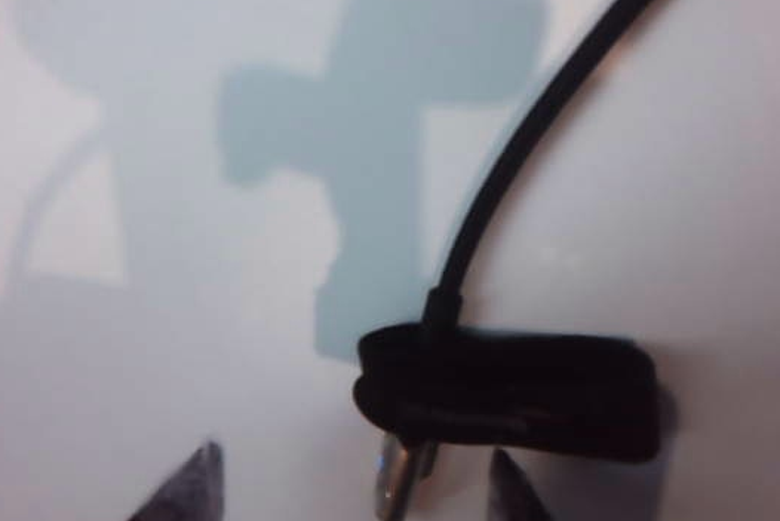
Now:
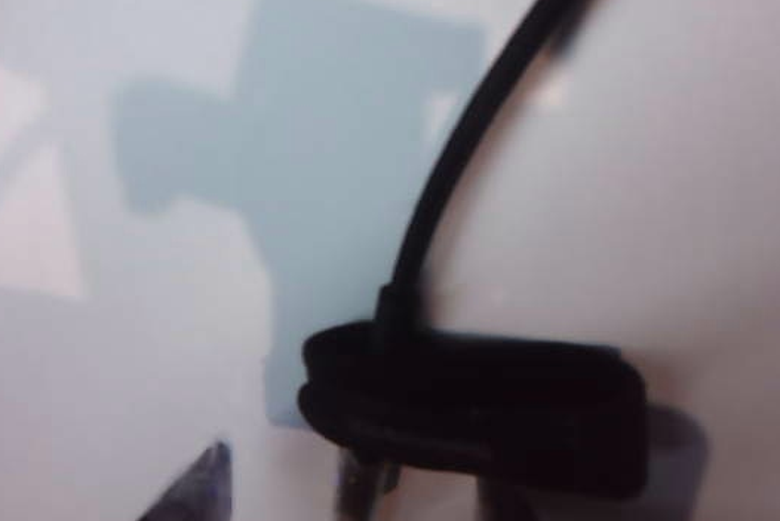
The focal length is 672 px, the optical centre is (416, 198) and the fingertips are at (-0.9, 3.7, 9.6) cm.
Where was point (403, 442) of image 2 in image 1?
[448, 420]
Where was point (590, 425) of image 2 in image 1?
[605, 400]
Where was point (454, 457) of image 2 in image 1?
[491, 433]
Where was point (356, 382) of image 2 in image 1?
[405, 369]
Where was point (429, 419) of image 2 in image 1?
[467, 401]
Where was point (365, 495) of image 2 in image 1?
[406, 477]
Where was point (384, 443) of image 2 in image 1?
[431, 422]
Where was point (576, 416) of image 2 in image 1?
[594, 393]
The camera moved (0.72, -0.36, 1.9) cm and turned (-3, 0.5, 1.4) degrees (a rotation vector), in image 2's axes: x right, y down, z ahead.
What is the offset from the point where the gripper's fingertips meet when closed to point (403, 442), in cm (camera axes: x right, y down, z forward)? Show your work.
Match in image 1: (448, 420)
Lens distortion: small
Corrected for the turn = (448, 420) rotated by (3, -0.5, -1.4) degrees = (447, 381)
Disparity in y = 381 - 442 = -61 px
Pixels from centre = 381 - 198 = 183 px
Depth = (focal length * move down - pixels from centre * move ahead) / disparity = (672 * (-0.36) - 183 * 1.9) / (-61) = (-241.92 - 347.7) / (-61) = -589.62 / (-61) = 9.7 cm
Right of the camera = (x - centre x) * depth / focal length = (403 - 416) * 9.7 / 672 = -0.2 cm
Down from the camera = (y - centre y) * depth / focal length = (442 - 198) * 9.7 / 672 = 3.5 cm
Offset = (right, down, depth) - fingertips = (-0.2, 3.5, 9.7) - (-0.9, 3.7, 9.6) = (0.7, -0.2, 0.1) cm
Is that point where the fingertips would close? yes
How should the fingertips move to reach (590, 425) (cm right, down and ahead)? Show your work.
Match in image 1: (605, 400)
Lens distortion: small
Corrected for the turn = (605, 400) rotated by (3, -0.5, -1.4) degrees = (600, 357)
Disparity in y = 357 - 425 = -68 px
Pixels from centre = 357 - 198 = 159 px
Depth = (focal length * move down - pixels from centre * move ahead) / disparity = (672 * (-0.36) - 159 * 1.9) / (-68) = (-241.92 - 302.1) / (-68) = -544.02 / (-68) = 8.0 cm
Right of the camera = (x - centre x) * depth / focal length = (590 - 416) * 8.0 / 672 = 2.1 cm
Down from the camera = (y - centre y) * depth / focal length = (425 - 198) * 8.0 / 672 = 2.7 cm
Offset = (right, down, depth) - fingertips = (2.1, 2.7, 8.0) - (-0.9, 3.7, 9.6) = (3.0, -1.0, -1.6) cm
Is that point where the fingertips would close? maybe
